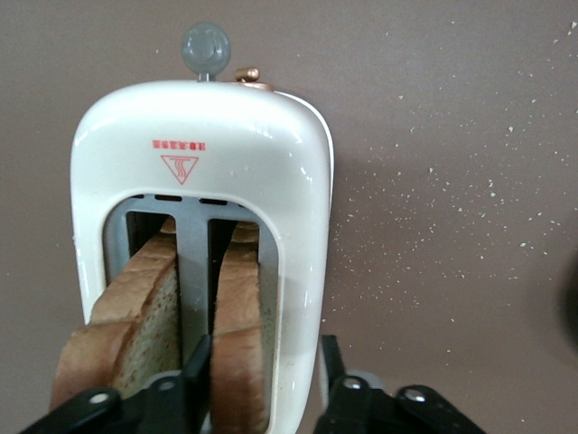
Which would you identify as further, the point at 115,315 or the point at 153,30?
the point at 153,30

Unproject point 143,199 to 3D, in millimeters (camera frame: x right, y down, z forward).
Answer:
(-72, -10, 167)

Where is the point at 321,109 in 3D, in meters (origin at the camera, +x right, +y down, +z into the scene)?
(0.025, -0.095, 0.299)

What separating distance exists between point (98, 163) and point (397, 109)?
0.760 ft

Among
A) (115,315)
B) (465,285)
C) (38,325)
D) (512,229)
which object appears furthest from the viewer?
(38,325)

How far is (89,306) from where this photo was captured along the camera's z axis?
0.610ft

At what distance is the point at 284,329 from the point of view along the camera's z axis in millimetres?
177

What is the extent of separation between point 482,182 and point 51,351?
0.494 m

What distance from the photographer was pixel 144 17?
0.290 m

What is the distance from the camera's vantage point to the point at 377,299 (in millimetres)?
346

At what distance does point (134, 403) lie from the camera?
11.0cm

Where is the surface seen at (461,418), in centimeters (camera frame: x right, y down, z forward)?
(4.7, 5.5, 9.6)

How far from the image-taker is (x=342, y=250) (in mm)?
335

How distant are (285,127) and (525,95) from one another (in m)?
0.238

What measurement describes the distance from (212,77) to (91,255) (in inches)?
4.22

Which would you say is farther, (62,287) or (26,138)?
(62,287)

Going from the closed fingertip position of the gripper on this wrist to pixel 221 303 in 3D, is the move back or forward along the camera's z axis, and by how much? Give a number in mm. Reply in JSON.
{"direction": "back", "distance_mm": 22}

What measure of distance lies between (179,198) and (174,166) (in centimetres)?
1.8

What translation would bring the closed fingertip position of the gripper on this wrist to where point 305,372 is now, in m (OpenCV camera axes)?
(0.018, 0.021, 0.029)

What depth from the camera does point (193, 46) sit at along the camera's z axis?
0.541ft

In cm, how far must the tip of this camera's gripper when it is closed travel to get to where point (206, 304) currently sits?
4.4

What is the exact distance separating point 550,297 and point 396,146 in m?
0.207

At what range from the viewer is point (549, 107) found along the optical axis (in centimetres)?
28.1

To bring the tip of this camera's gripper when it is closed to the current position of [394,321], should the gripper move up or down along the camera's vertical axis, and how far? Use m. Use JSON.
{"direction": "down", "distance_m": 0.039}

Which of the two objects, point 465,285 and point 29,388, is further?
point 29,388

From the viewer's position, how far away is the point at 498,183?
0.992 feet

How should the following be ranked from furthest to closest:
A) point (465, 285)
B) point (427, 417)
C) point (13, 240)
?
point (13, 240)
point (465, 285)
point (427, 417)
